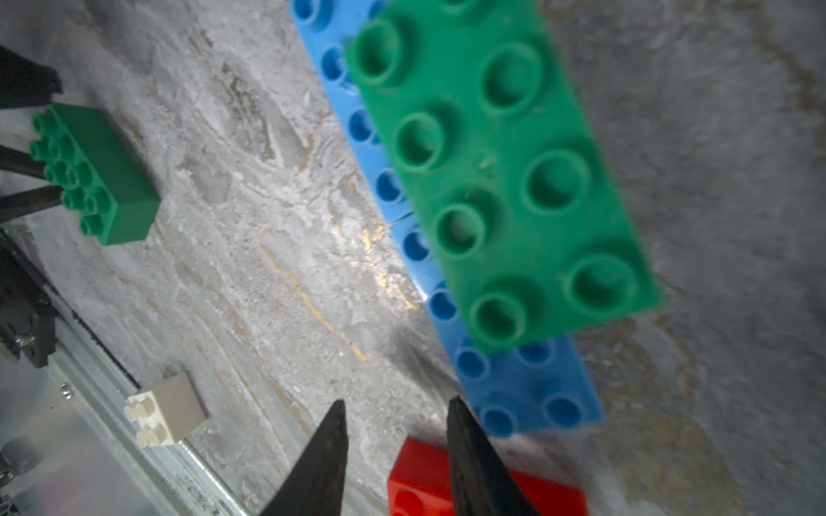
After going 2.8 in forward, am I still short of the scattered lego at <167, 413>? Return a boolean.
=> False
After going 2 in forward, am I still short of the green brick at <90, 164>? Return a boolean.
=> True
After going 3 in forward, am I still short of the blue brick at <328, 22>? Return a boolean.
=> False
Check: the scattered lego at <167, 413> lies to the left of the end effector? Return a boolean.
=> True
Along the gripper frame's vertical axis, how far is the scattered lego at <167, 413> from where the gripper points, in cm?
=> 6.1 cm down.
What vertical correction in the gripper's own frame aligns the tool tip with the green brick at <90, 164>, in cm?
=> 6.2 cm up.
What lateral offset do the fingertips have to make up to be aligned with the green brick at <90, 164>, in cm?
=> 14.6 cm to the left.
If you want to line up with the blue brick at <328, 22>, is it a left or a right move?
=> Left.
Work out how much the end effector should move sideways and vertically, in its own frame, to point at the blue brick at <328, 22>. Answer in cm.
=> 2.0 cm to the left and 10.4 cm up.
